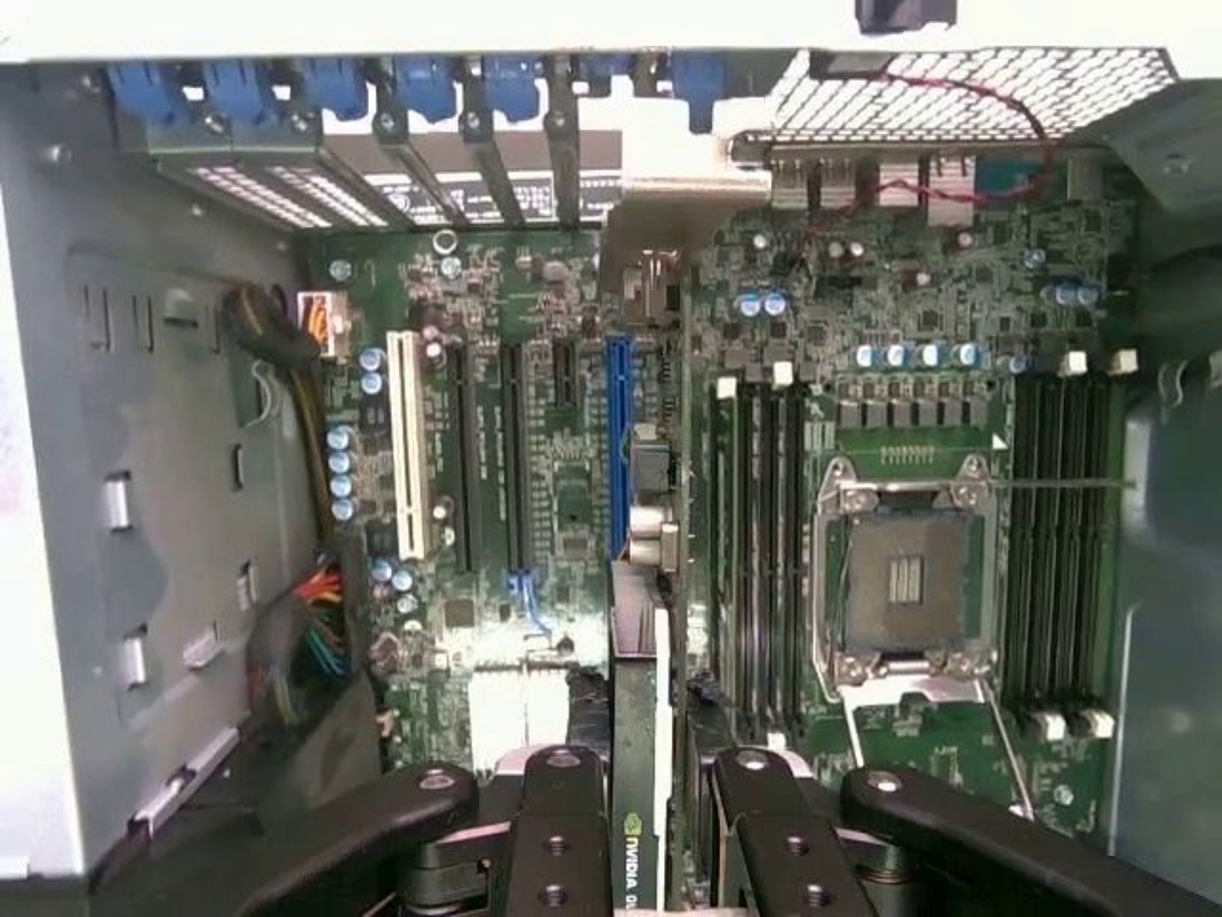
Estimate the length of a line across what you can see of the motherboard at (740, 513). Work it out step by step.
Actual size ≈ 31.7 cm
Endpoints: (335, 519), (1118, 509)
Apparent size = √((1118 - 335)² + (519 - 509)²) = 783 px
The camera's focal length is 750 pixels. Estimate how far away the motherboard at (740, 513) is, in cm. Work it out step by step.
Depth = focal length · actual size / apparent size = 750 · 31.7 / 783 = 30.4 cm
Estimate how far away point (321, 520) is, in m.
0.296
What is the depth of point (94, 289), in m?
0.169
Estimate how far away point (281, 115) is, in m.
0.175
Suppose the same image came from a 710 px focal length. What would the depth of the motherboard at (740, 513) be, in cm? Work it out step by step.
Depth = focal length · actual size / apparent size = 710 · 31.7 / 783 = 28.7 cm
